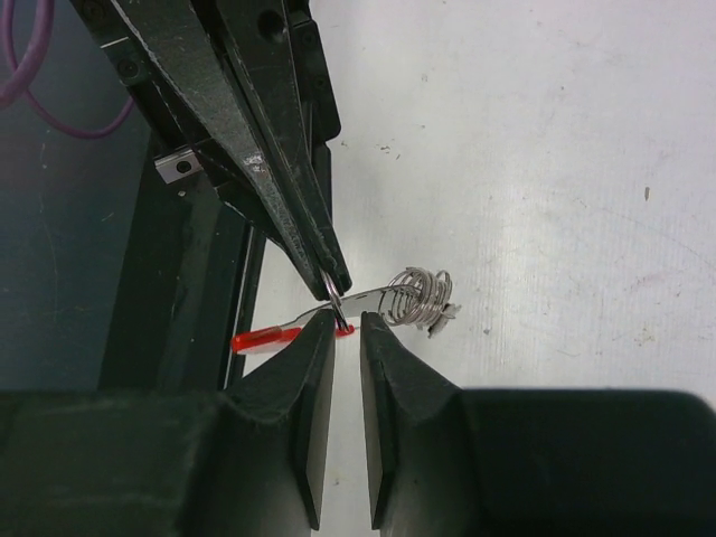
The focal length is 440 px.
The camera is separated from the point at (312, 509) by 8.4 cm.
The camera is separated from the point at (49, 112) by 53.1 cm.
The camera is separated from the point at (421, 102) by 43.9 cm.
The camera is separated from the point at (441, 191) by 42.0 cm.
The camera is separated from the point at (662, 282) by 36.9 cm.
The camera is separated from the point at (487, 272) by 39.9 cm.
